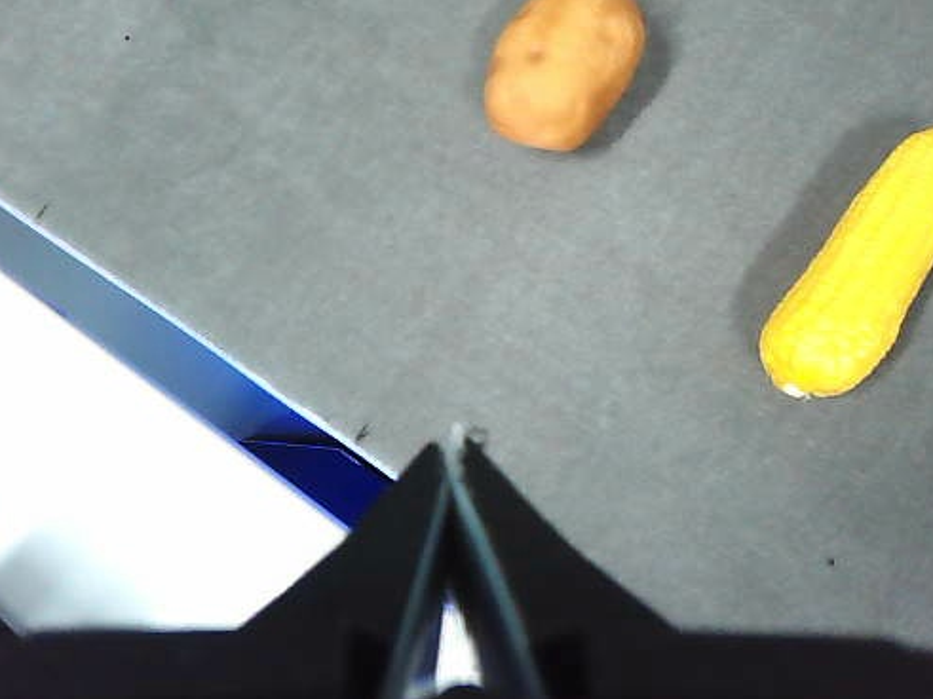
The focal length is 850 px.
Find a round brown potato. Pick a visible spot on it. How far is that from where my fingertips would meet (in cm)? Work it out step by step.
Where the fingertips would meet: at (453, 461), depth ≈ 13.4 cm
Round brown potato: at (567, 57), depth ≈ 37.8 cm
Forward = object depth - fingertip depth = 37.8 - 13.4 = 24.4 cm
Right of the fingertips ≈ 5.0 cm
Down from the fingertips ≈ -13.1 cm
Total distance = √(forward² + right² + down²) = √(24.4² + 5.0² + (-13.1)²) = 28.1 cm
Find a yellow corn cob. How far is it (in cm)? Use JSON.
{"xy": [871, 264], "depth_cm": 34.3}
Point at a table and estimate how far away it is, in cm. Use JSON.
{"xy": [308, 130], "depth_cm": 45.2}
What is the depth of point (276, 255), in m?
0.434
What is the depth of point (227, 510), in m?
0.396
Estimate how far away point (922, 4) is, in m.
0.415
